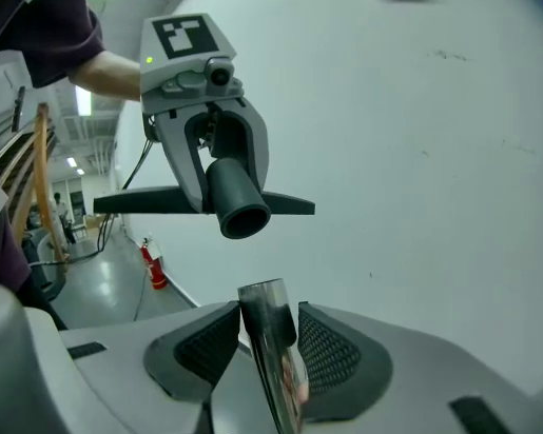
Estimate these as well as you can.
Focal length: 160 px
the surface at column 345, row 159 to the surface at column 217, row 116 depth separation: 13 cm.
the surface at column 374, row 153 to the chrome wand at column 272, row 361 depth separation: 15 cm.
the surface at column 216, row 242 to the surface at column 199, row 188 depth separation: 43 cm.
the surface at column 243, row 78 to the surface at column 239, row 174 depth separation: 23 cm.
